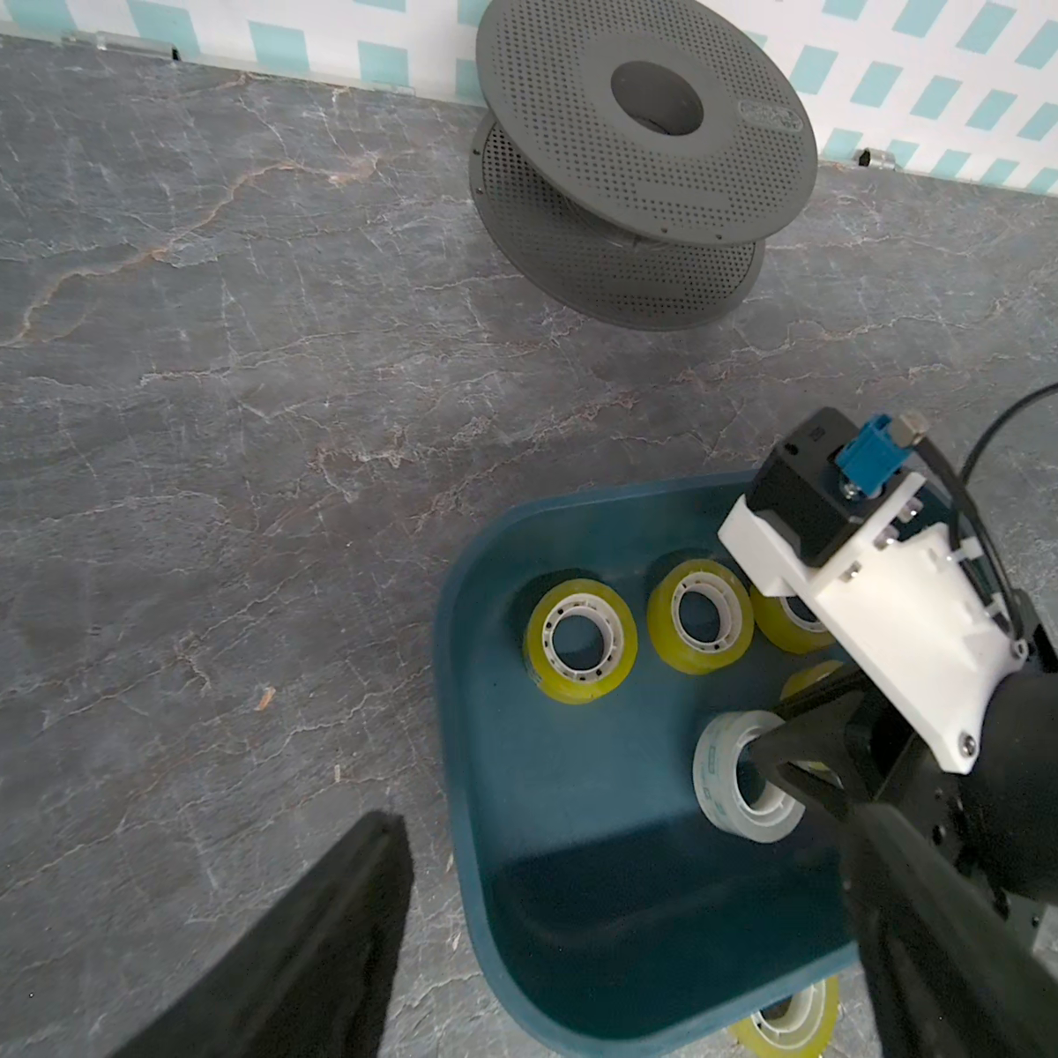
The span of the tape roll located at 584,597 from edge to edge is 0.050 m.
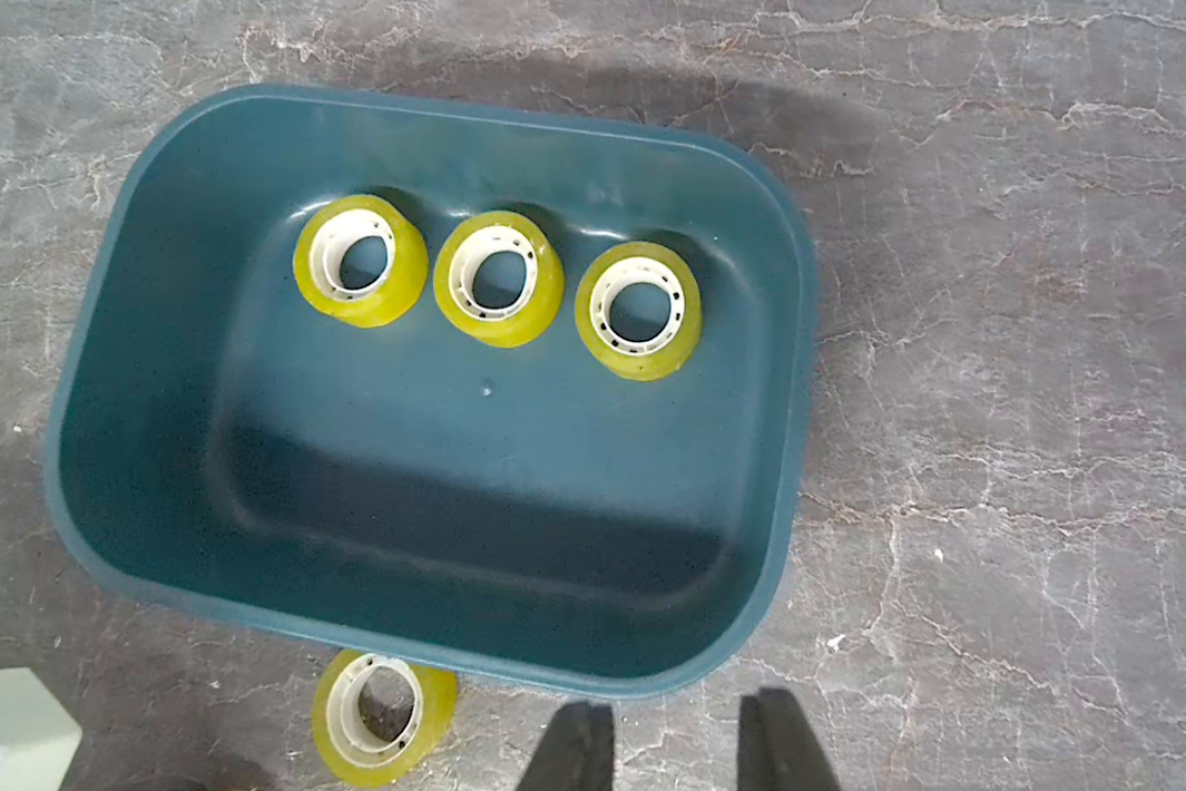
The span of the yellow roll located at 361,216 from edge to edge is 0.053 m.
